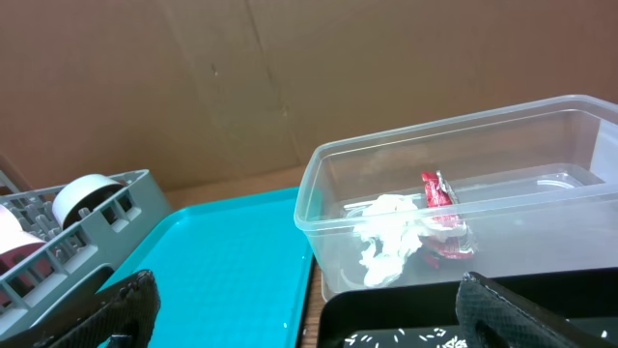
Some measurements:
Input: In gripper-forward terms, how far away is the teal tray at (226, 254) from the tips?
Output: 28.2 cm.
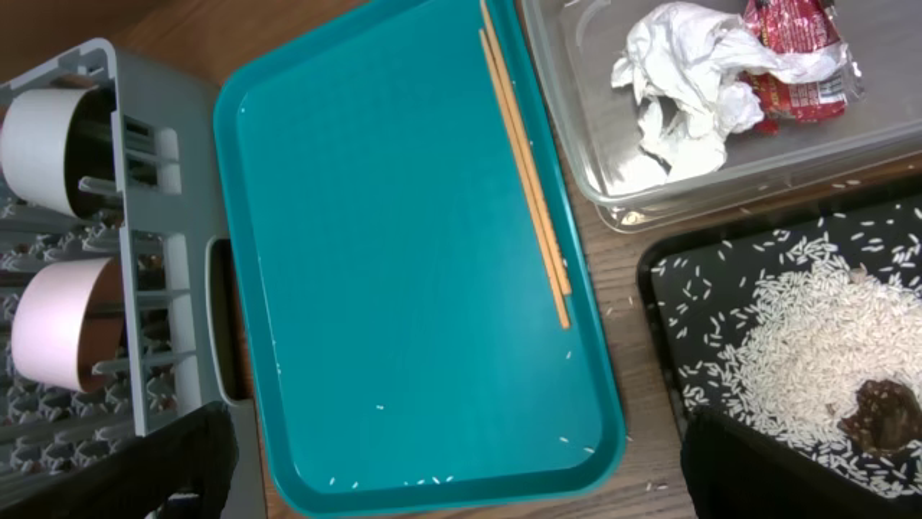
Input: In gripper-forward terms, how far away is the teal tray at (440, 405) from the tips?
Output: 21.5 cm.
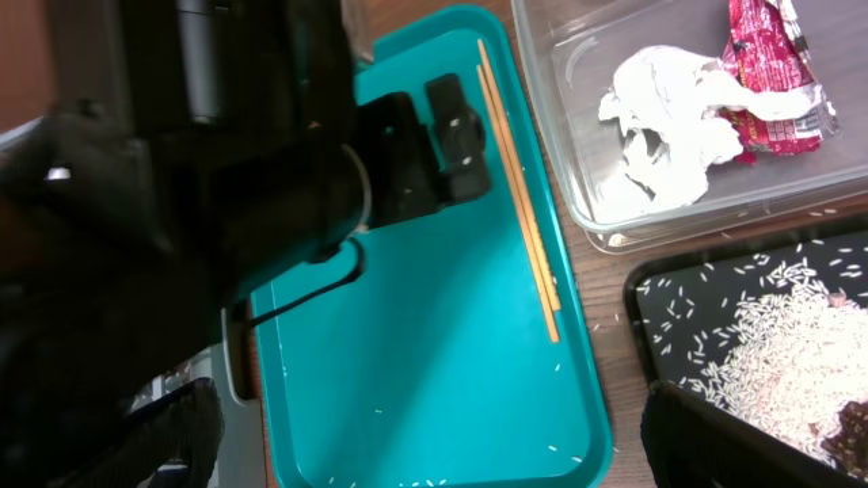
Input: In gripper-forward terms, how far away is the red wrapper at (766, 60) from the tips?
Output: 23.2 cm.
